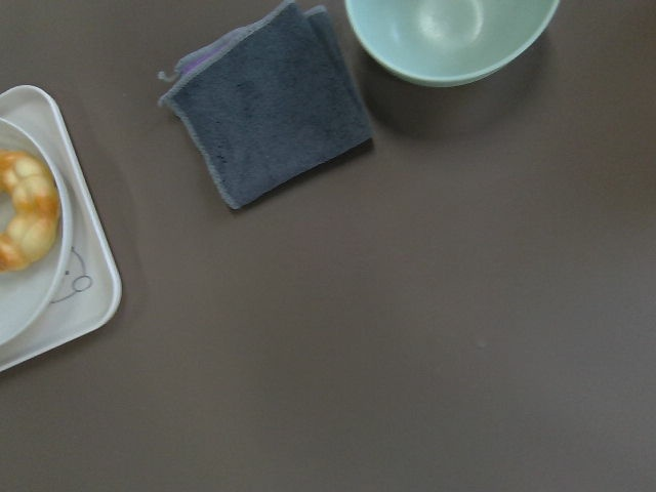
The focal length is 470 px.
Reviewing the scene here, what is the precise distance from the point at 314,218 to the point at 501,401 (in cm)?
18.5

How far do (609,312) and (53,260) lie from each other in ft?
1.406

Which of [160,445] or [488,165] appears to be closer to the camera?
[488,165]

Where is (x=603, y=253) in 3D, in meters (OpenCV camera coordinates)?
(0.184, 0.006, 0.318)

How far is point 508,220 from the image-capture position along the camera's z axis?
0.330 m

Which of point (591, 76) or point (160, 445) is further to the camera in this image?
point (160, 445)

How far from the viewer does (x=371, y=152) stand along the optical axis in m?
0.350

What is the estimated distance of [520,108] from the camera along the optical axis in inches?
13.01

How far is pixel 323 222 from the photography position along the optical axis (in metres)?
0.356

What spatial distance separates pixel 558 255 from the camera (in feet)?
1.060

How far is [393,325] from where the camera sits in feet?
1.127

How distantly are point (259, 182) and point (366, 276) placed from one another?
107 mm

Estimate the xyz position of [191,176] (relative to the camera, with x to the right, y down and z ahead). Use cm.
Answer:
(-11.1, -5.4, 38.0)

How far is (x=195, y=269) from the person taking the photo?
377 mm

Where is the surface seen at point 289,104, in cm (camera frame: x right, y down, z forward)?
(-3.0, -10.5, 35.5)

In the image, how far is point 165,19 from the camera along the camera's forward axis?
39.0cm

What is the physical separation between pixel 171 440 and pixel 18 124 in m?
0.300

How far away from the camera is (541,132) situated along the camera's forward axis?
0.327 m

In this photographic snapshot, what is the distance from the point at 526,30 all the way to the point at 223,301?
285 mm

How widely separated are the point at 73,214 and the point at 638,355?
1.440 ft

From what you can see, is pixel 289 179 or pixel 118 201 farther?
pixel 118 201
